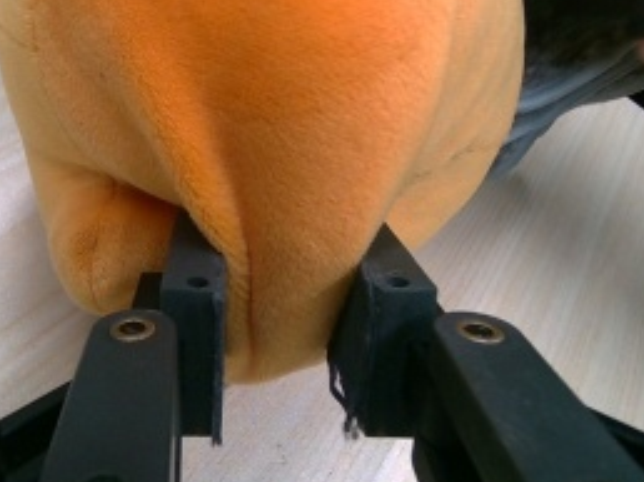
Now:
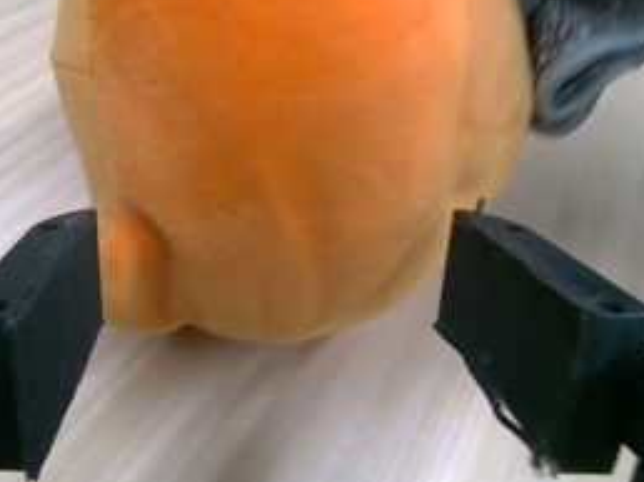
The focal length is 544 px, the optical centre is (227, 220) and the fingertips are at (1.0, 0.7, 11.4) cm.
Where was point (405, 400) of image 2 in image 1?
[331, 423]
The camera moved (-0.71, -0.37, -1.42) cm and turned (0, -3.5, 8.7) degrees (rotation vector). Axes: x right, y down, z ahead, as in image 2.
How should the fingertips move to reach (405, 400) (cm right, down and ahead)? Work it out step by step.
Same point in image 1: (331, 423)
Lens distortion: small
With the camera's turn undone = (331, 423) rotated by (0, 3.5, -8.7) degrees = (396, 405)
Parallax in x = 396 - 405 = -9 px, too small to triangulate
Depth ≈ 15.7 cm
Right of the camera = (x - centre x) × depth / focal length = (405 - 227) × 15.7 / 544 = 5.1 cm
Down from the camera = (y - centre y) × depth / focal length = (400 - 220) × 15.7 / 544 = 5.2 cm
Offset = (right, down, depth) - fingertips = (5.1, 5.2, 15.7) - (1.0, 0.7, 11.4) = (4.1, 4.5, 4.3) cm
Would closing now pinch that exact spot? no
